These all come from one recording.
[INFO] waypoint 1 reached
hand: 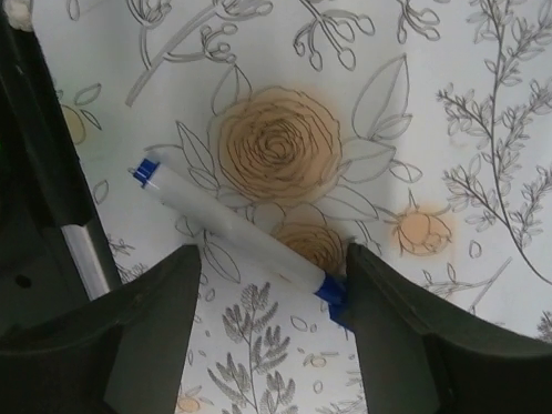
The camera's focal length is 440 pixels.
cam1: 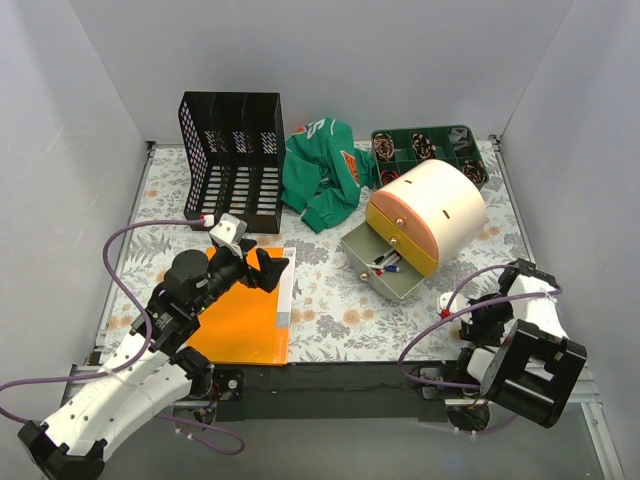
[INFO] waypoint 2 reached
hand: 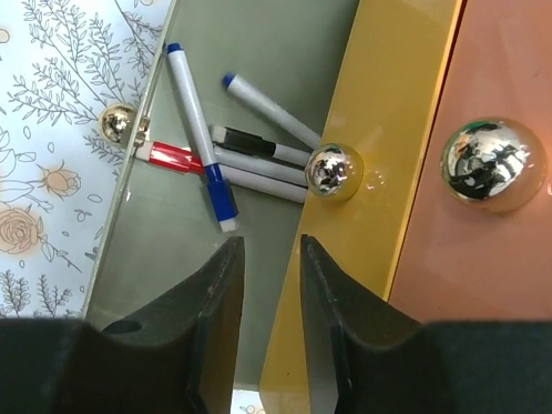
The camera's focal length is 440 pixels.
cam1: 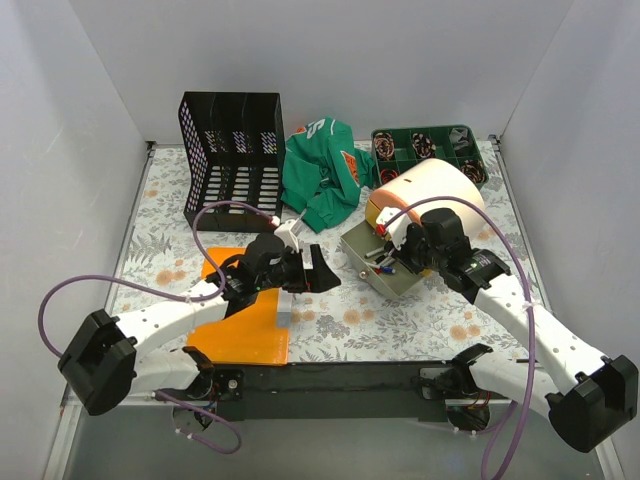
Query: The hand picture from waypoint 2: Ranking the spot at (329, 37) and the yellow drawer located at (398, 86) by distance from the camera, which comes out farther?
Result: the spot at (329, 37)
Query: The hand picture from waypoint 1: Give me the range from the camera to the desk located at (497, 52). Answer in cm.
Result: about 11.3 cm
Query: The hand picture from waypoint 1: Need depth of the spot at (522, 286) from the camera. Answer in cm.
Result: about 15.6 cm
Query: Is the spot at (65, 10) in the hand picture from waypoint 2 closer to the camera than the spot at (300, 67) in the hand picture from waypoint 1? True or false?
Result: false
